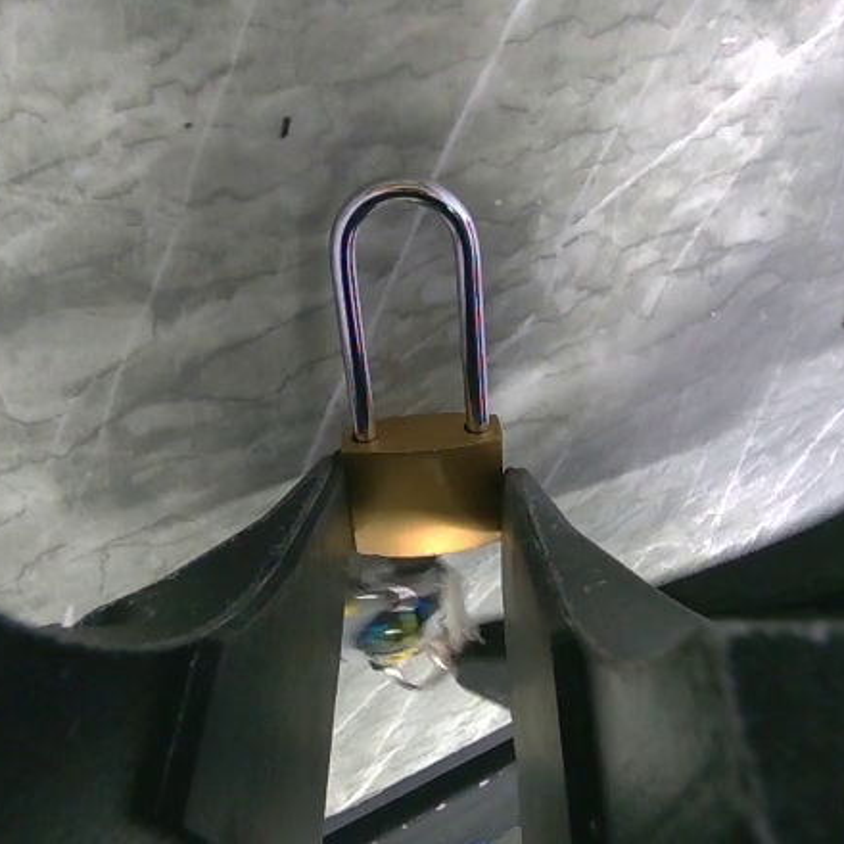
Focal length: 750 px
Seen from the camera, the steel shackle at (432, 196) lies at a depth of 11.8 cm.
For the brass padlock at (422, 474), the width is 2.5 cm.
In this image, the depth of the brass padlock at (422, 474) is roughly 13.8 cm.
